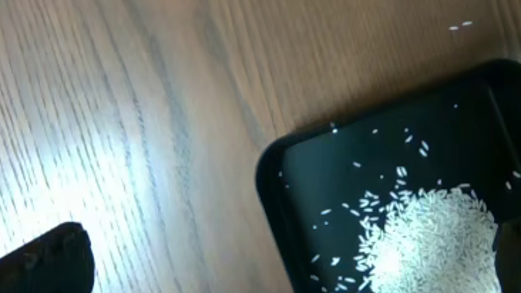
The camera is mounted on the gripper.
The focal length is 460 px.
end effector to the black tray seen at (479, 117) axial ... 21cm
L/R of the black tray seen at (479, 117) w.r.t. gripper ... right
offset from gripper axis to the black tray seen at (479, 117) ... 13cm to the right and 9cm down
